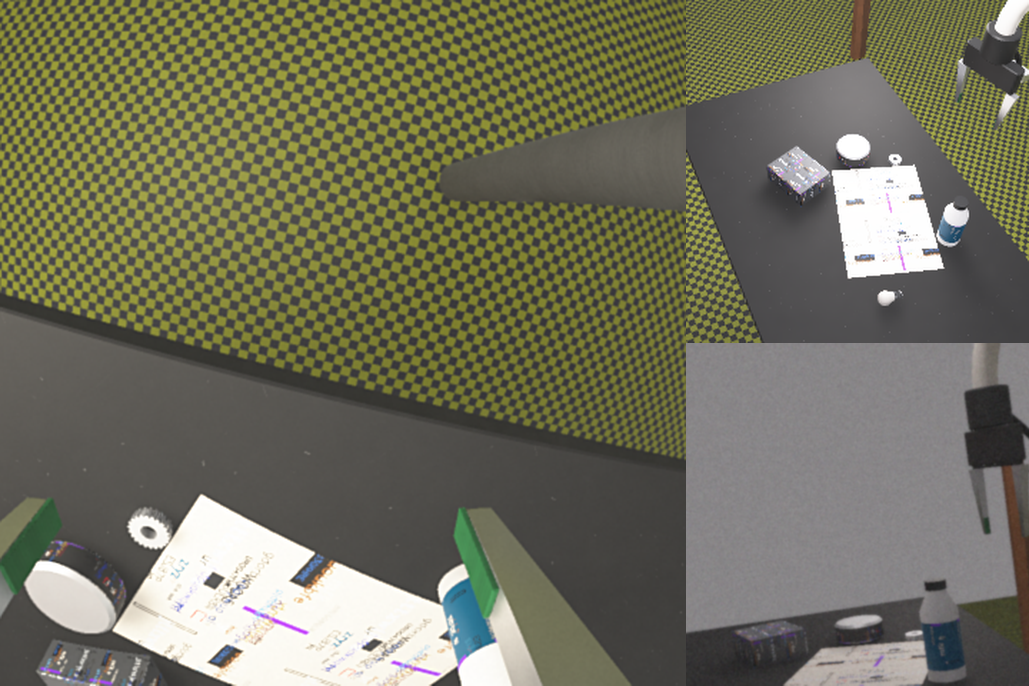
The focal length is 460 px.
how far away is the bottle near (470,634) from the camera in this shot
In inches, please. Roughly is fine. Answer in a sentence. Answer: It's about 10 inches away.
Which is nearest the camera out of the gear near (146,533) and point (2,666)? Tell me briefly. Answer: The gear near (146,533), I think.
19 inches — is the can near (76,588) closer than that to the camera? (Y/N) Answer: Y
